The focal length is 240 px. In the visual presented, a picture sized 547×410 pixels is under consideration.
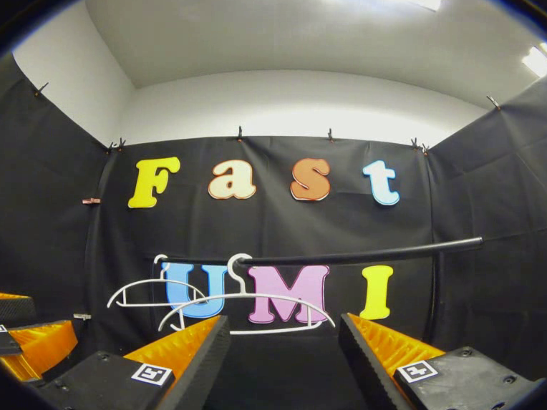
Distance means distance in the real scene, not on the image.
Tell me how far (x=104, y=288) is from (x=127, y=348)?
1.206 feet

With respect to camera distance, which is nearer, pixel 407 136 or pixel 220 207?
pixel 220 207

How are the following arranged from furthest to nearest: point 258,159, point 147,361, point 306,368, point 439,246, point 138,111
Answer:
point 138,111 > point 258,159 > point 306,368 > point 439,246 > point 147,361

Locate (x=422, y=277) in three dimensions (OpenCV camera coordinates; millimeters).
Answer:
(764, 415, 935)

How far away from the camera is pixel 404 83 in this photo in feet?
6.232

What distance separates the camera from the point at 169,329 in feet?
2.792

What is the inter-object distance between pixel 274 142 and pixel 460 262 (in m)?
1.224

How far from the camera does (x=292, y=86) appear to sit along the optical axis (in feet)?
6.088

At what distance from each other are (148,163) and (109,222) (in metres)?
0.424

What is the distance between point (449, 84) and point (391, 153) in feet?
6.223

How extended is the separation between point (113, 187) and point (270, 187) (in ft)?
2.850

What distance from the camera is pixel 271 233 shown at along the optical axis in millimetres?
1026

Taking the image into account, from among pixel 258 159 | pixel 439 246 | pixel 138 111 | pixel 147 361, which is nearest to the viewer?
pixel 147 361

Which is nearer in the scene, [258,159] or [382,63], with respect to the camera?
[258,159]

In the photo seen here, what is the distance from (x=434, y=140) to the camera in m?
1.267

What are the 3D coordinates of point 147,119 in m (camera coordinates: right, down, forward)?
(-1.081, -0.838, 1.620)

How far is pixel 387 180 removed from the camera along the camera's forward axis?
3.706 feet

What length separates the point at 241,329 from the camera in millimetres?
837

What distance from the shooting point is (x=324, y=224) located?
1.042 m

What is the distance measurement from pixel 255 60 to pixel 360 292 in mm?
2354

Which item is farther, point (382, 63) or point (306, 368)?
point (382, 63)

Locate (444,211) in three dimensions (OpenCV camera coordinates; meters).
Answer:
(0.931, 0.026, 0.993)

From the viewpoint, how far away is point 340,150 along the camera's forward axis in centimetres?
121.1
